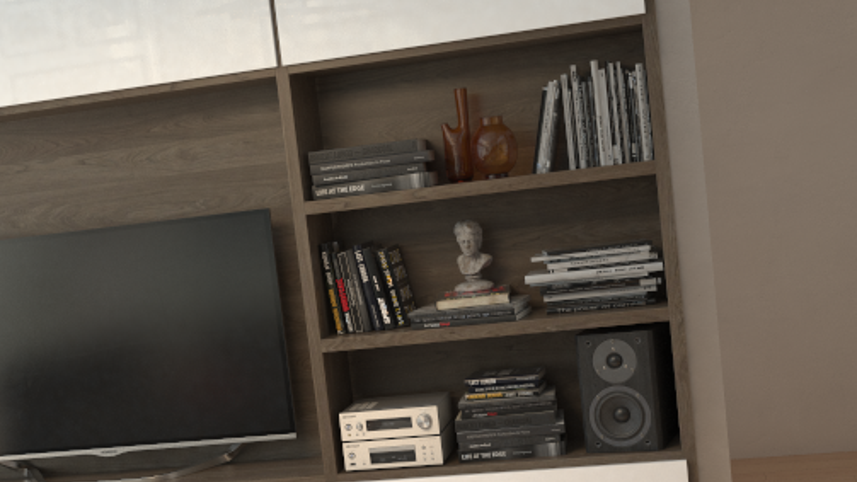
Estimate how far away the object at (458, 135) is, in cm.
433.5
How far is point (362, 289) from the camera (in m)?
4.397
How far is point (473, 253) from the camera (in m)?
4.328
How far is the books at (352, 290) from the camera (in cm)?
443.5
